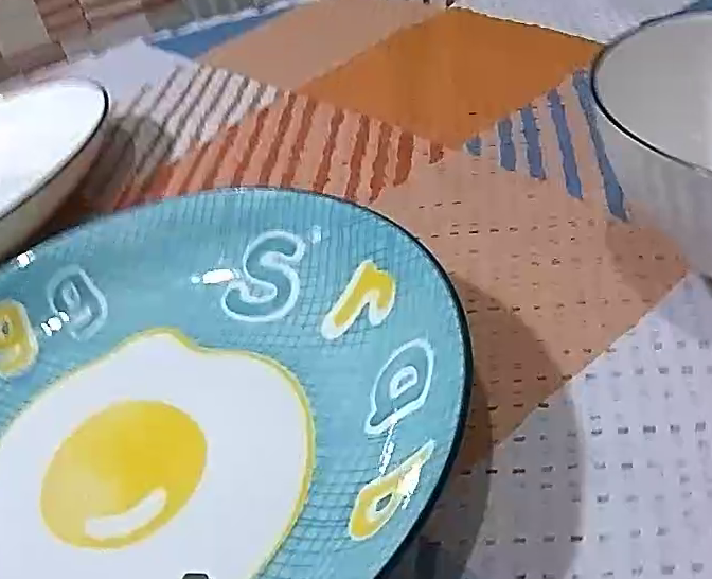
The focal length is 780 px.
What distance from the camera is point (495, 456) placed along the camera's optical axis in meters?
0.195

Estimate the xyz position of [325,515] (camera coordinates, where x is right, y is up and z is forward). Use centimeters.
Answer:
(-0.7, -5.3, 18.2)

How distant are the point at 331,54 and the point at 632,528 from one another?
340mm

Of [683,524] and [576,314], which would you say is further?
[576,314]

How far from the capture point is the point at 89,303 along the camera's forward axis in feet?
0.883

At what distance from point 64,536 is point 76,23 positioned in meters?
1.304

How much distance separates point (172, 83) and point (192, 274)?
25.1 centimetres

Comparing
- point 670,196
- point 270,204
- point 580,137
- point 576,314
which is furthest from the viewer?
point 580,137

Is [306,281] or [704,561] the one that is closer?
[704,561]

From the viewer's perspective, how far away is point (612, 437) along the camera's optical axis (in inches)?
7.54

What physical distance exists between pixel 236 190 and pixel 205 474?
103mm

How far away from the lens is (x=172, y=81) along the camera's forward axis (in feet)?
1.575

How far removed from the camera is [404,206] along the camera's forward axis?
298mm

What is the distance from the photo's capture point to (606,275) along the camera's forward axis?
9.45 inches

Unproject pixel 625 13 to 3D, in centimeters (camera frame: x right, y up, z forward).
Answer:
(15.0, 15.7, 40.8)

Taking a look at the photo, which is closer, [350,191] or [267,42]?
[350,191]

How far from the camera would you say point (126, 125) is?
17.36 inches

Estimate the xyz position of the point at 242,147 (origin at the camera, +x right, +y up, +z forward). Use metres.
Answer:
(-0.053, 0.068, 0.373)

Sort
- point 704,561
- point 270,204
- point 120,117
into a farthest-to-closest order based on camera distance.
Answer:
point 120,117
point 270,204
point 704,561

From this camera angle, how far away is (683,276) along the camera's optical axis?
0.763 feet

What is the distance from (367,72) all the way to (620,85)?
204 mm

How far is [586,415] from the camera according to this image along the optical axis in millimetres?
199

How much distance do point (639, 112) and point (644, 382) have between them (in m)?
0.084
